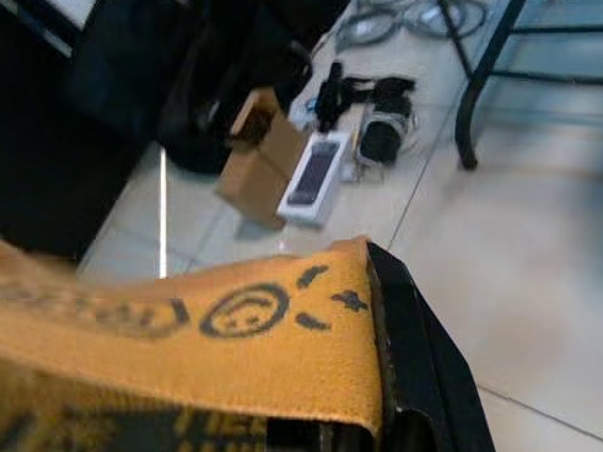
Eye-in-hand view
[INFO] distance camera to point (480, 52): 107 cm
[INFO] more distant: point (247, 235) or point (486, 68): point (247, 235)
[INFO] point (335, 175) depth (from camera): 111 cm
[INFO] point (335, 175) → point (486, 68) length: 38 cm
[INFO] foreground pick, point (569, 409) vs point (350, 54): point (569, 409)
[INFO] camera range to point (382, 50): 124 cm
